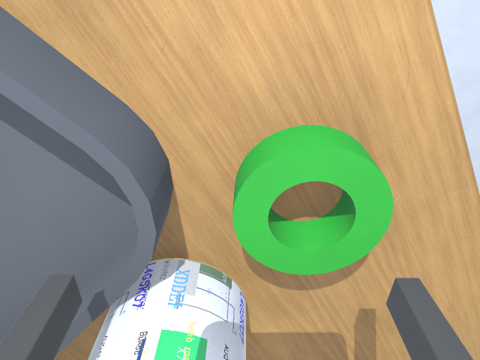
| the roll of tape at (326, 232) axial distance ahead of gripper | 28 millimeters |
| TCP to point (27, 131) along tool axis | 39 millimeters |
| point (213, 70) vertical misalignment, end effector frame | Up by 63 millimeters |
